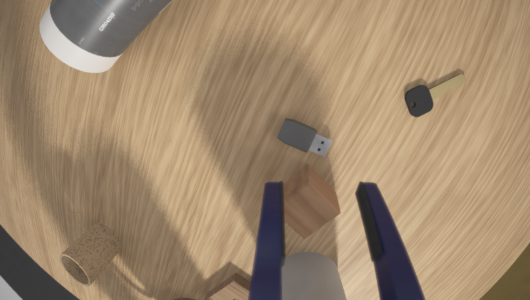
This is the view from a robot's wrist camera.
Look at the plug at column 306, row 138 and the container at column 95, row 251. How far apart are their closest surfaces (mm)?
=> 205 millimeters
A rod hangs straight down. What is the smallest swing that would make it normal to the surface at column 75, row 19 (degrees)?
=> 25 degrees
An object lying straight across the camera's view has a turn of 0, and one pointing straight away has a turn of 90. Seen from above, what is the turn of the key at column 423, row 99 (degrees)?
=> 29 degrees
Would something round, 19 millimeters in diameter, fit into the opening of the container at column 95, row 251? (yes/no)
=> yes
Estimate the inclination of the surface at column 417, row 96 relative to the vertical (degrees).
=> 90 degrees
